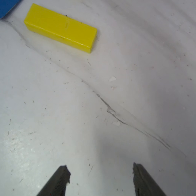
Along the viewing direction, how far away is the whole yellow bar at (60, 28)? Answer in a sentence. Along the camera's viewing axis, the whole yellow bar at (60, 28) is 16.9 centimetres out.
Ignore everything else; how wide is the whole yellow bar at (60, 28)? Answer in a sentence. The whole yellow bar at (60, 28) measures 3.5 centimetres across.
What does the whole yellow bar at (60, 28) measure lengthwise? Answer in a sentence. Judging from the image, the whole yellow bar at (60, 28) is about 9.4 centimetres long.
